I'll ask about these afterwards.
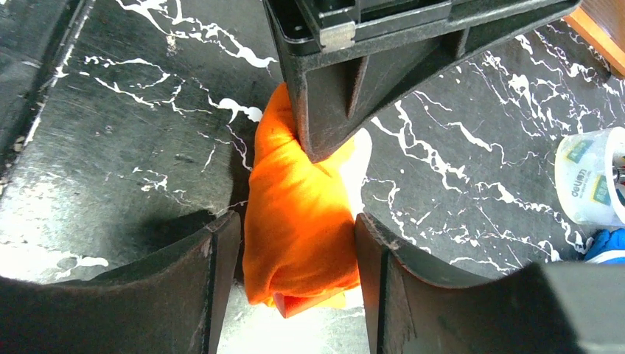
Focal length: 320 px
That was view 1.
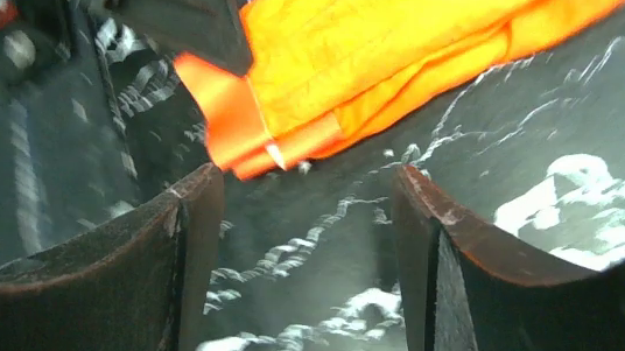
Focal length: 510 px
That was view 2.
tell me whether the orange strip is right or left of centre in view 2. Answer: right
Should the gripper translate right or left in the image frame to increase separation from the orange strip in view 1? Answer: left
